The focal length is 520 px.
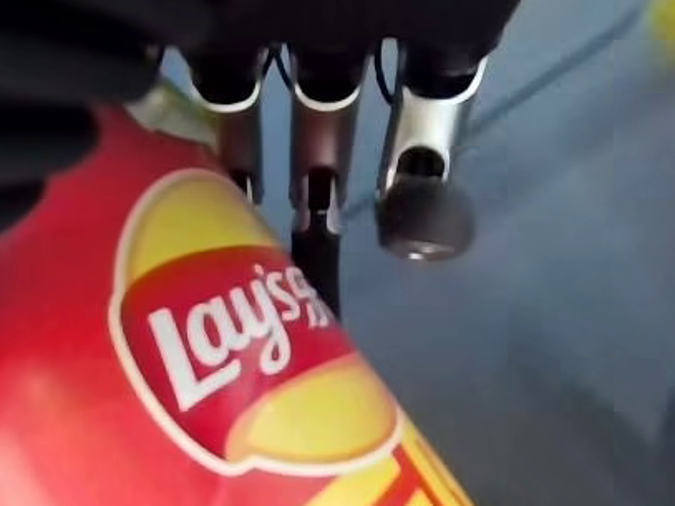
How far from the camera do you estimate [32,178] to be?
0.174 ft

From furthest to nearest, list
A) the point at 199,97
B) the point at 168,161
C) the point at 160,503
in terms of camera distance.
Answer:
the point at 199,97, the point at 168,161, the point at 160,503

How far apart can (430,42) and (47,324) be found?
0.07m

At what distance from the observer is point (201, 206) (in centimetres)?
8.1

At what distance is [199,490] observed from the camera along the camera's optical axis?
6.2 centimetres

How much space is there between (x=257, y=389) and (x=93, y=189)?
3.7cm

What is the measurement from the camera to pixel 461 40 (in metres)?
0.09

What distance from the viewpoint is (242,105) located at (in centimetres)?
11.9

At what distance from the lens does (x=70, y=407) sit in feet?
0.21

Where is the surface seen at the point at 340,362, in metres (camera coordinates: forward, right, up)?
(0.081, 0.000, -0.017)

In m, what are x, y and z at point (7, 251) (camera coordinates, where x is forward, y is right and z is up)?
(0.068, -0.045, 0.000)

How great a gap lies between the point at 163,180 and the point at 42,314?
2.7 centimetres

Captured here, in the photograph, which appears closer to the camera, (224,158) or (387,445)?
(387,445)

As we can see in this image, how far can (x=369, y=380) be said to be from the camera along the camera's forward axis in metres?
0.08

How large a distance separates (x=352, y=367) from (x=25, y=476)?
1.92 inches

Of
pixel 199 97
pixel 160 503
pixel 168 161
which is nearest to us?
pixel 160 503

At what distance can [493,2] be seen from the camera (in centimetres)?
8.1

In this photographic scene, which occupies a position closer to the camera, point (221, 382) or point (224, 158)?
point (221, 382)

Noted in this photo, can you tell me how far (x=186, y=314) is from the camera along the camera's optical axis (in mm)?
70

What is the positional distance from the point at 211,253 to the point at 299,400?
2.5 centimetres

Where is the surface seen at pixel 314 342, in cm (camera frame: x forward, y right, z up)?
(7.9, -0.4, -1.4)

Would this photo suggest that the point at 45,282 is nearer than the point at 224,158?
Yes
